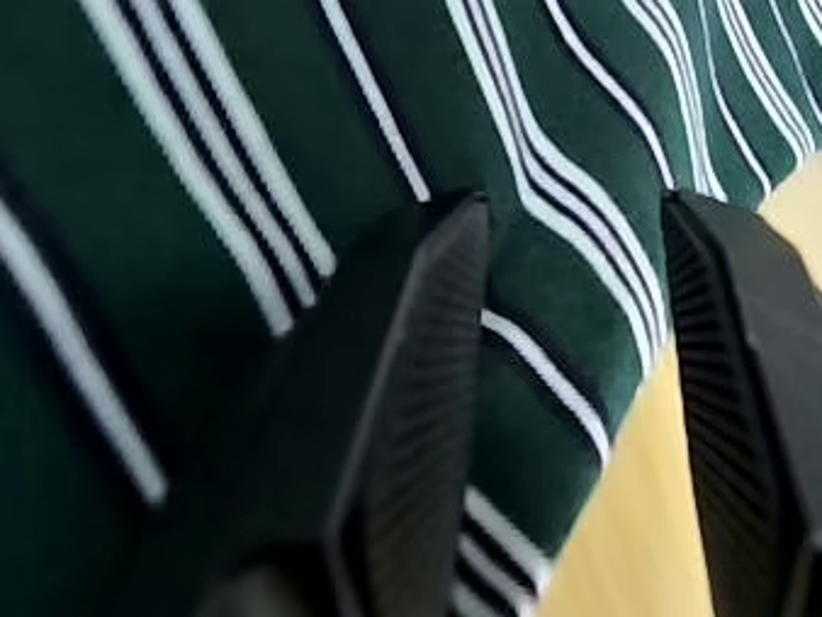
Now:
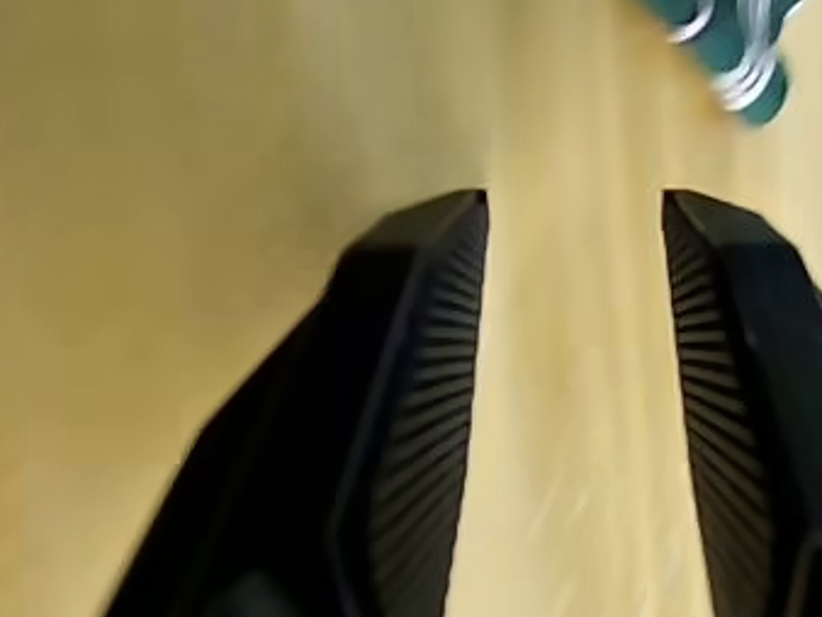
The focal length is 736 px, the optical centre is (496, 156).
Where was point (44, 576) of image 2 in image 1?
out of view
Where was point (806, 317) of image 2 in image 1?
on the gripper
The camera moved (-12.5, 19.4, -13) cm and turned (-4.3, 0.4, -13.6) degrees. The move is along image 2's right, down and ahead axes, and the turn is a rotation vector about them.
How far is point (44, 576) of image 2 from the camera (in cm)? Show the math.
Same point in image 1: out of view, so can't triangulate
Depth by eye ≈ 8.1 cm
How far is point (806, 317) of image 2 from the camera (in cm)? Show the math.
Same point in image 1: it moves with the camera, so can't triangulate
Depth by eye ≈ 6.6 cm
